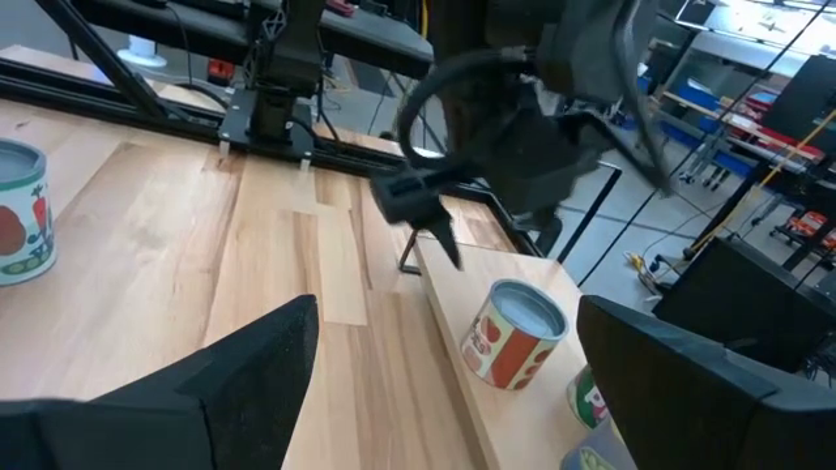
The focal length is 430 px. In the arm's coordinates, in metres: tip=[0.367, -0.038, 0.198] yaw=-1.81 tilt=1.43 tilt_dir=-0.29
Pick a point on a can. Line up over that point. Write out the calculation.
Can: pixel (517, 328)
Where the gripper would land: below the image
Offset right in the image ~ 0.103 m
Offset up in the image ~ 0.143 m
Image right, in the arm's axes = (cos(yaw), sin(yaw)) = (cos(-1.81), sin(-1.81)) = (-0.237, -0.972)
Image up, in the arm's axes = (-sin(yaw), cos(yaw)) = (0.972, -0.237)
Move = offset right * image right + offset up * image up = 0.103 * (-0.237, -0.972) + 0.143 * (0.972, -0.237) = (0.115, -0.134) m
New position = tip + move = (0.367, -0.038) + (0.115, -0.134) = (0.482, -0.172) m
Length of the move = sqrt(0.115**2 + (-0.134)**2) = 0.177 m
Lined up to begin with (within 0.02 m)? 0.177 >= 0.02, so no
